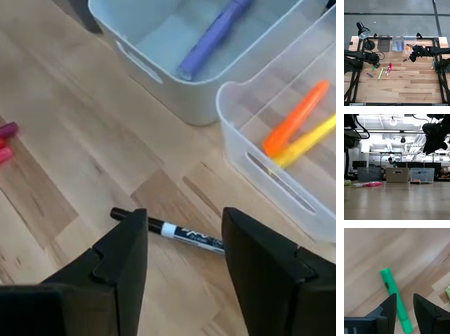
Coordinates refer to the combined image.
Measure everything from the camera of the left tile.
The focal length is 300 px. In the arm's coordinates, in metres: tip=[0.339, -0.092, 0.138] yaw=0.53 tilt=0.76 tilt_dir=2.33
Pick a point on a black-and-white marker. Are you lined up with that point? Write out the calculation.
Black-and-white marker: pixel (176, 231)
Spot straight below the gripper: (212, 257)
Gap right in the image: about -0.027 m
Gap up in the image: about 0.019 m
Image right, in the arm's axes = (cos(yaw), sin(yaw)) = (cos(0.53), sin(0.53)) = (0.863, 0.506)
Image up, in the arm's axes = (-sin(yaw), cos(yaw)) = (-0.506, 0.863)
Move = gap right * image right + gap up * image up = -0.027 * (0.863, 0.506) + 0.019 * (-0.506, 0.863) = (-0.033, 0.003) m
Goal = tip + move = (0.339, -0.092) + (-0.033, 0.003) = (0.306, -0.089) m
Length of the move = sqrt((-0.033)^2 + 0.003^2) = 0.033 m
Lined up (within 0.02 m)? 0.033 >= 0.02, so no
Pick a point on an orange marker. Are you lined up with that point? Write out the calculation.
Orange marker: pixel (296, 117)
Spot straight below the gripper: (212, 257)
Gap right in the image: about 0.079 m
Gap up in the image: about 0.113 m
Image right, in the arm's axes = (cos(yaw), sin(yaw)) = (cos(0.53), sin(0.53)) = (0.863, 0.506)
Image up, in the arm's axes = (-sin(yaw), cos(yaw)) = (-0.506, 0.863)
Move = gap right * image right + gap up * image up = 0.079 * (0.863, 0.506) + 0.113 * (-0.506, 0.863) = (0.011, 0.137) m
Goal = tip + move = (0.339, -0.092) + (0.011, 0.137) = (0.350, 0.045) m
Length of the move = sqrt(0.011^2 + 0.137^2) = 0.137 m
Lined up (within 0.02 m)? 0.137 >= 0.02, so no
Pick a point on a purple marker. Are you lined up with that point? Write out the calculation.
Purple marker: pixel (215, 37)
Spot straight below the gripper: (212, 257)
Gap right in the image: about 0.017 m
Gap up in the image: about 0.208 m
Image right, in the arm's axes = (cos(yaw), sin(yaw)) = (cos(0.53), sin(0.53)) = (0.863, 0.506)
Image up, in the arm's axes = (-sin(yaw), cos(yaw)) = (-0.506, 0.863)
Move = gap right * image right + gap up * image up = 0.017 * (0.863, 0.506) + 0.208 * (-0.506, 0.863) = (-0.091, 0.188) m
Goal = tip + move = (0.339, -0.092) + (-0.091, 0.188) = (0.248, 0.096) m
Length of the move = sqrt((-0.091)^2 + 0.188^2) = 0.209 m
Lined up (within 0.02 m)? 0.209 >= 0.02, so no
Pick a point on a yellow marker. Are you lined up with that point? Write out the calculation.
Yellow marker: pixel (312, 137)
Spot straight below the gripper: (212, 257)
Gap right in the image: about 0.089 m
Gap up in the image: about 0.093 m
Image right, in the arm's axes = (cos(yaw), sin(yaw)) = (cos(0.53), sin(0.53)) = (0.863, 0.506)
Image up, in the arm's axes = (-sin(yaw), cos(yaw)) = (-0.506, 0.863)
Move = gap right * image right + gap up * image up = 0.089 * (0.863, 0.506) + 0.093 * (-0.506, 0.863) = (0.030, 0.125) m
Goal = tip + move = (0.339, -0.092) + (0.030, 0.125) = (0.369, 0.033) m
Length of the move = sqrt(0.030^2 + 0.125^2) = 0.129 m
Lined up (within 0.02 m)? 0.129 >= 0.02, so no
